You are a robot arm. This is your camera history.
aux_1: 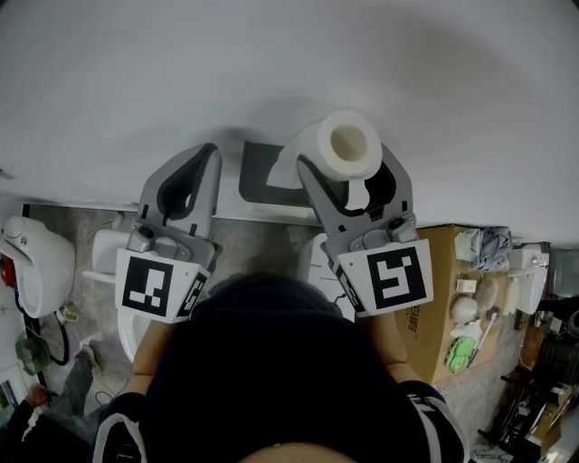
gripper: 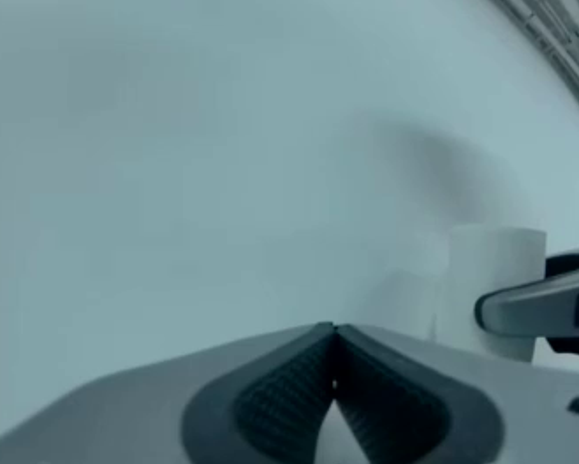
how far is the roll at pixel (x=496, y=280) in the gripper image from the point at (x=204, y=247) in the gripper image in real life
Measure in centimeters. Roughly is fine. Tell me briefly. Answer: Approximately 18 centimetres.
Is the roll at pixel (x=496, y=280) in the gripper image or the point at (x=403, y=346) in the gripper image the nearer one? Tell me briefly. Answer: The point at (x=403, y=346) in the gripper image.
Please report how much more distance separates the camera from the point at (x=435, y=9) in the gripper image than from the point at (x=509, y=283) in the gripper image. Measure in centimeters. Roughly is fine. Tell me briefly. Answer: 23 centimetres more distance.
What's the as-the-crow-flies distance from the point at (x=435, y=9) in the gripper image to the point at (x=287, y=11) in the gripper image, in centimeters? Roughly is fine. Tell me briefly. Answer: About 39 centimetres apart.
